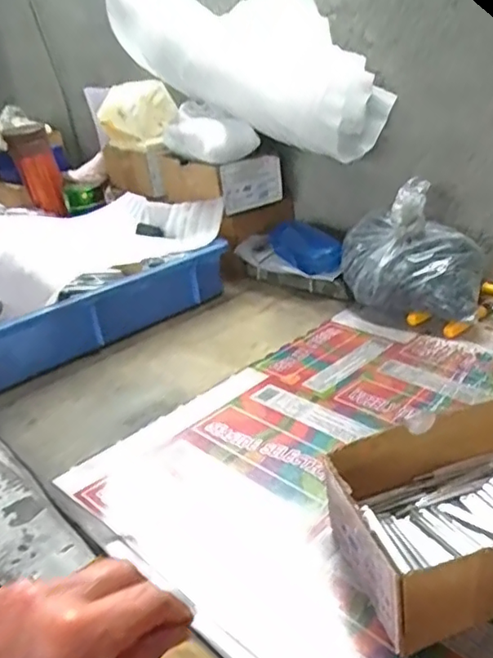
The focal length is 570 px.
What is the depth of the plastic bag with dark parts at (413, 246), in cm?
69.8
